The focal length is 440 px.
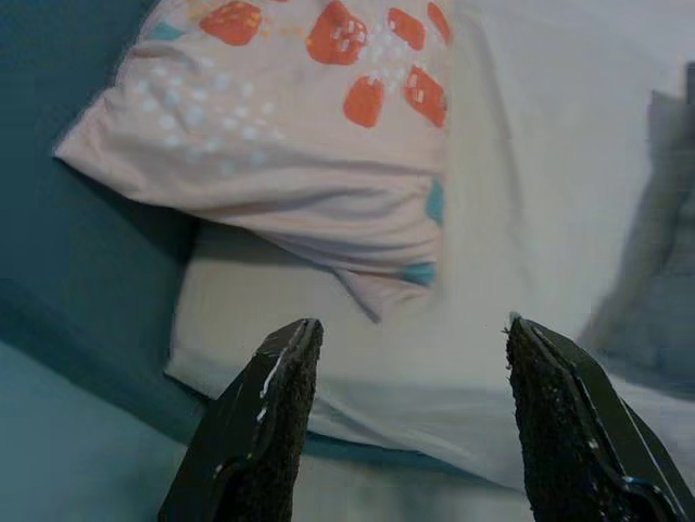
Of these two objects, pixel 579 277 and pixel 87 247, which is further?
pixel 579 277

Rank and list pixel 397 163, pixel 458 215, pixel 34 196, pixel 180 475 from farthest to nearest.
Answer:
1. pixel 458 215
2. pixel 397 163
3. pixel 34 196
4. pixel 180 475

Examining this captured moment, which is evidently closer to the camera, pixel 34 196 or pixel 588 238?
pixel 34 196

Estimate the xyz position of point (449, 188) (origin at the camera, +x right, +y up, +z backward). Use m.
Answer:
(0.116, 0.087, -0.529)

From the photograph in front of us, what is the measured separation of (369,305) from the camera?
45.9 cm

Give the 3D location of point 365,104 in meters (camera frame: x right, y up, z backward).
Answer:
(0.014, 0.153, -0.435)

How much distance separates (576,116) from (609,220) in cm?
16.9

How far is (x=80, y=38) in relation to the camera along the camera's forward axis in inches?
14.20

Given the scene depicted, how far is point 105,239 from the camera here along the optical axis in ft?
1.31

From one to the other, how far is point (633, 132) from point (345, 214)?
0.40 meters

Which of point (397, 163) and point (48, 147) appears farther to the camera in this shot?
point (397, 163)

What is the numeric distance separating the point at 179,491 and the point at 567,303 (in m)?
0.44

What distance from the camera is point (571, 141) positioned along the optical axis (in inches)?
21.86

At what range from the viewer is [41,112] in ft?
1.08

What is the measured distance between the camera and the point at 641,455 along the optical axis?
68 mm

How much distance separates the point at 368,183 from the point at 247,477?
14.42 inches

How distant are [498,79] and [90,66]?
19.92 inches

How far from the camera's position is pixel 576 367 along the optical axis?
85mm

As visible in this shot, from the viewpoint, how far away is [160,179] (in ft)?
1.24

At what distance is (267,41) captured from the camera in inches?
16.91

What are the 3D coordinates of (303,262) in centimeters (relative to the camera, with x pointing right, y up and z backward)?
(-5.2, 0.0, -50.0)

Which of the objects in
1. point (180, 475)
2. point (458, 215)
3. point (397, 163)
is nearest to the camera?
point (180, 475)

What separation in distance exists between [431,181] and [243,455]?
418 mm
